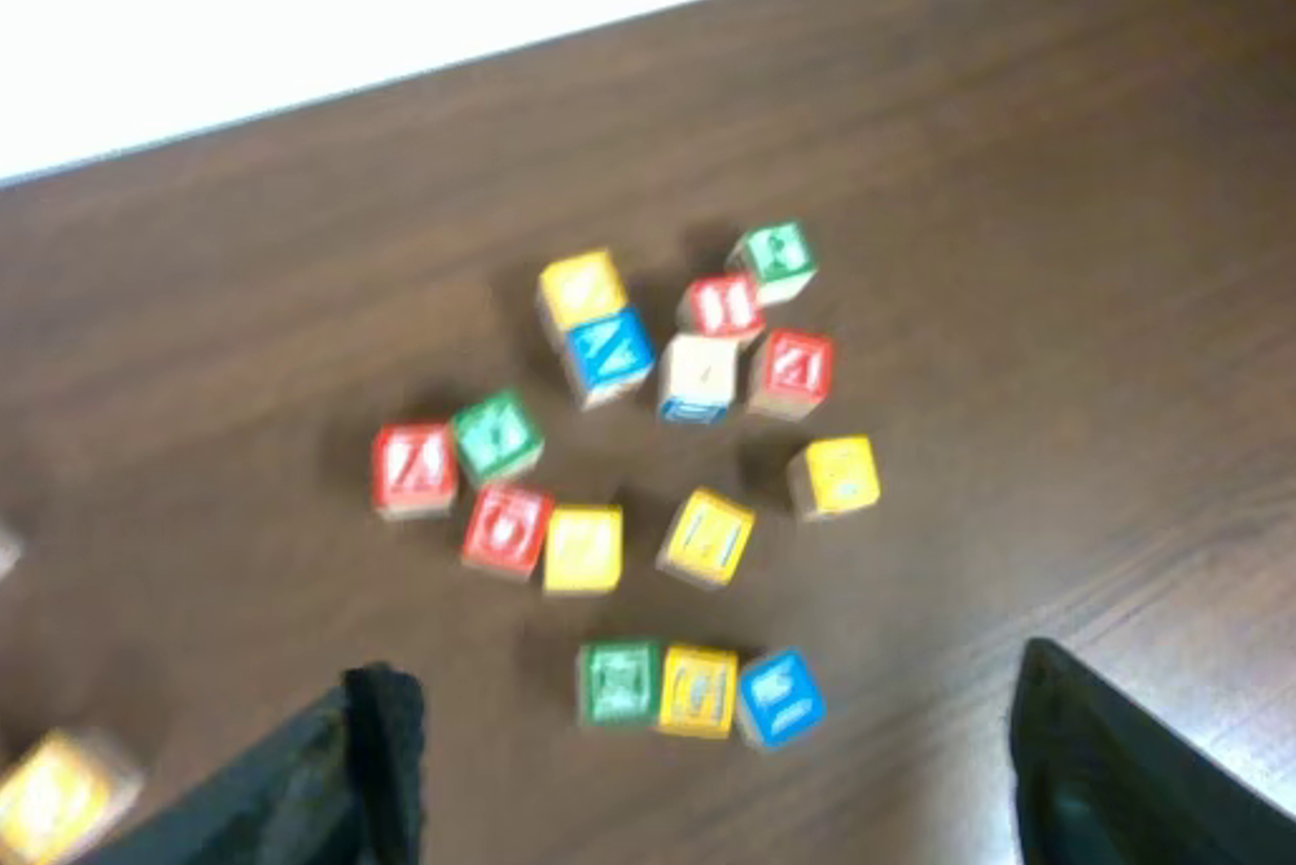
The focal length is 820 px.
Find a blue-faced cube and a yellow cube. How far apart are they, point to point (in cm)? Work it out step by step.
Blue-faced cube: pixel (777, 702), depth ≈ 34.6 cm
Yellow cube: pixel (699, 669), depth ≈ 34.4 cm
Gap across the image ≈ 3.6 cm
Depth gap = 34.6 - 34.4 = 0.2 cm
Straight-line distance = √(gap across the image² + depth gap²) = √(3.6² + 0.2²) = 3.6 cm
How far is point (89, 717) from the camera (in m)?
0.320
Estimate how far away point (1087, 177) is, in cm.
51.3
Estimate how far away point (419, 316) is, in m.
0.395
